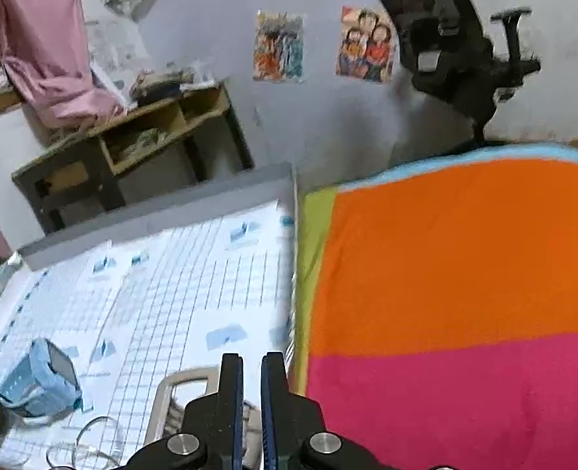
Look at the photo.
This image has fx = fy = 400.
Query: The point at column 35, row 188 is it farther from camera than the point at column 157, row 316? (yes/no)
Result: yes
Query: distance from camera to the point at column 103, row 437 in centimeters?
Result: 19.9 cm
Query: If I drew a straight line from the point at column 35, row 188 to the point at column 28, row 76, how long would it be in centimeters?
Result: 43.7 cm
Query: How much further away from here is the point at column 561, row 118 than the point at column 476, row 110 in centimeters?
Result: 42.8 cm
